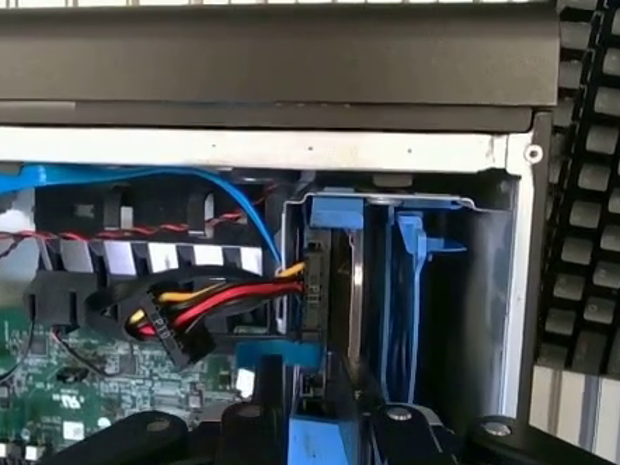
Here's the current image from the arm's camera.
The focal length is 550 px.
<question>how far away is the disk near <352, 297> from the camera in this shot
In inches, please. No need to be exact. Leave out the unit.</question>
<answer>7</answer>
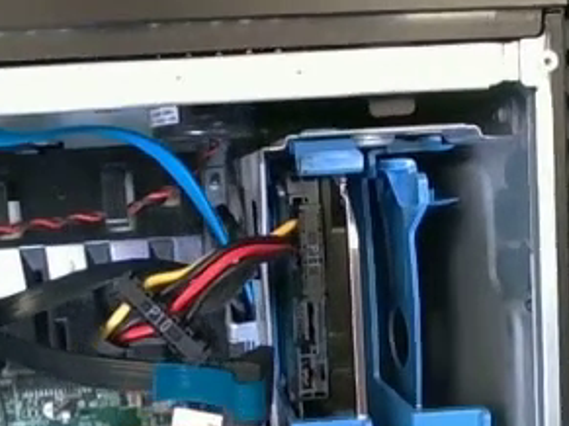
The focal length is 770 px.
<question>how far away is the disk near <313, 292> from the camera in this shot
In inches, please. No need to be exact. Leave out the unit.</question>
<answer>8</answer>
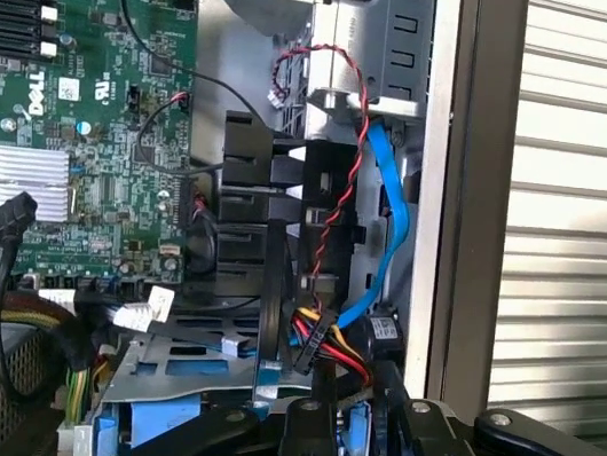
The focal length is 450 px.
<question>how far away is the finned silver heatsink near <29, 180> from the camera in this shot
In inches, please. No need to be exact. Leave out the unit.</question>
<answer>11</answer>
